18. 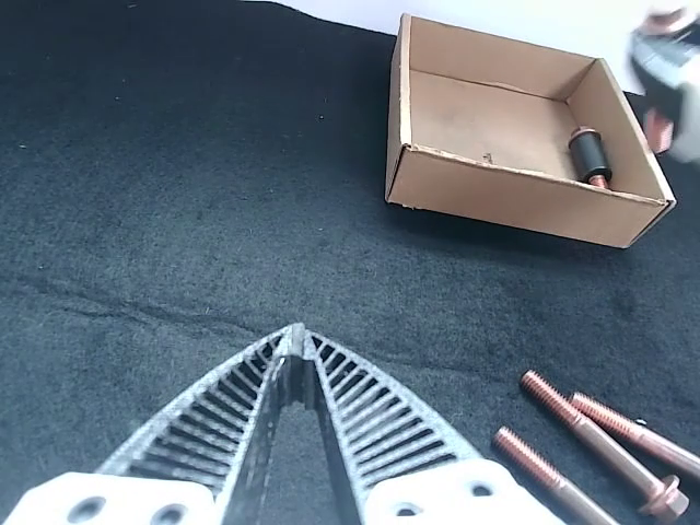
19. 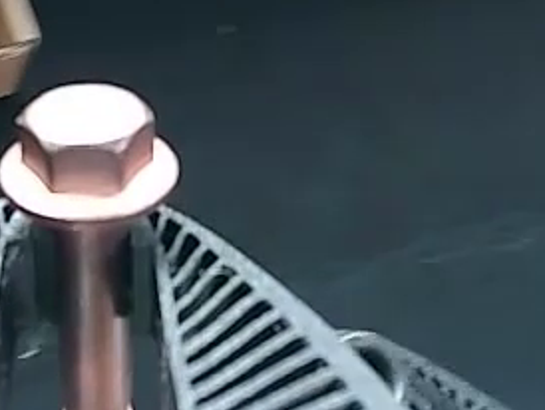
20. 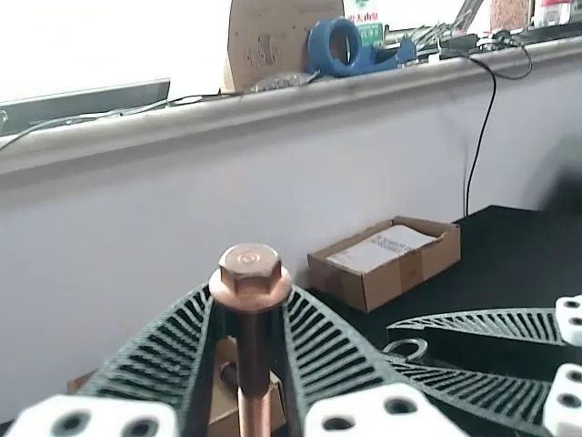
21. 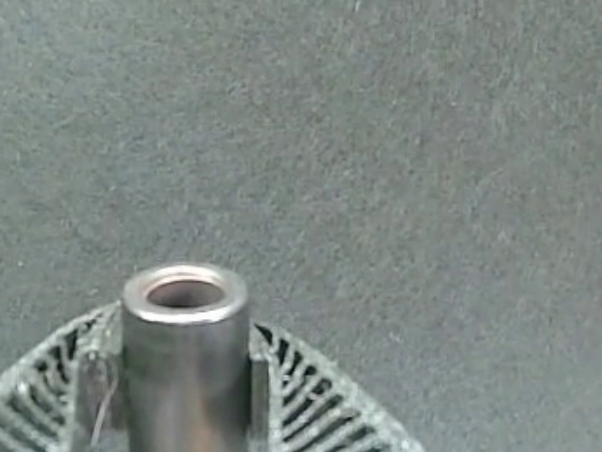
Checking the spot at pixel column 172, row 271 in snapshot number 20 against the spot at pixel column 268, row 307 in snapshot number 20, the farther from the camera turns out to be the spot at pixel column 172, row 271 in snapshot number 20.
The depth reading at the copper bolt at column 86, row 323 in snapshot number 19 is 12.7 centimeters.
